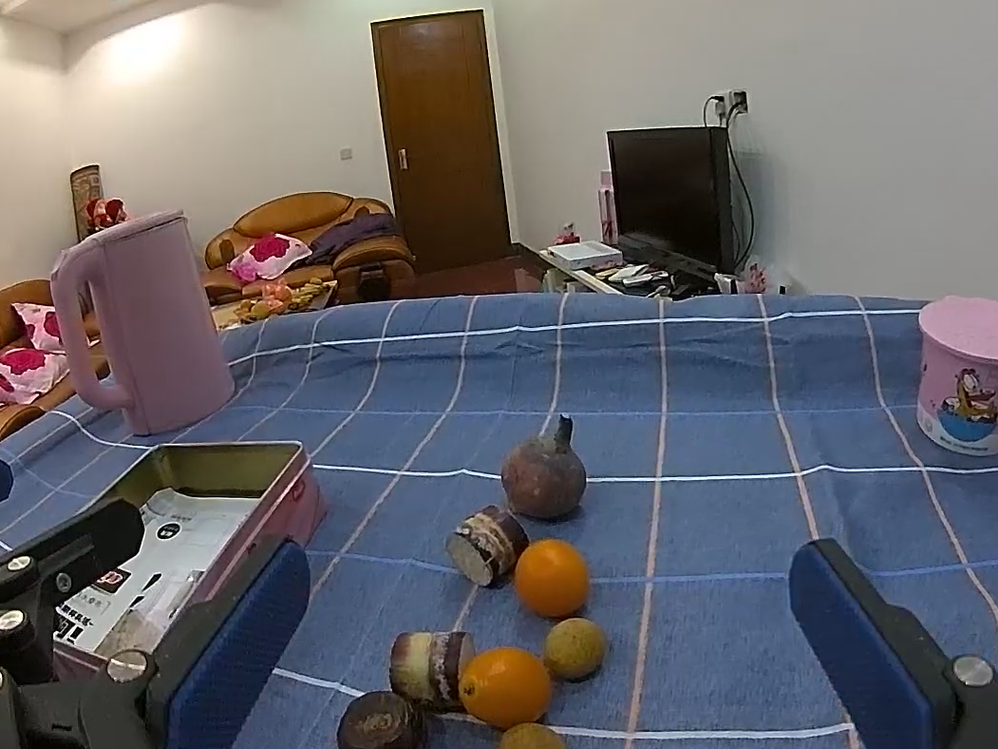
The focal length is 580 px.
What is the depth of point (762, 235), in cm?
166.2
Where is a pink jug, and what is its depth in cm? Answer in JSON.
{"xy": [162, 348], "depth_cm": 49.3}
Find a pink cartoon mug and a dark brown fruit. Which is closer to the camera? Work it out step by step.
Pink cartoon mug: at (986, 356), depth ≈ 29.2 cm
Dark brown fruit: at (542, 472), depth ≈ 32.1 cm
Compare the depths: 29.2 < 32.1
Closer: pink cartoon mug
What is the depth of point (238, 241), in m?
3.603
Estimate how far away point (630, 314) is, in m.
0.499
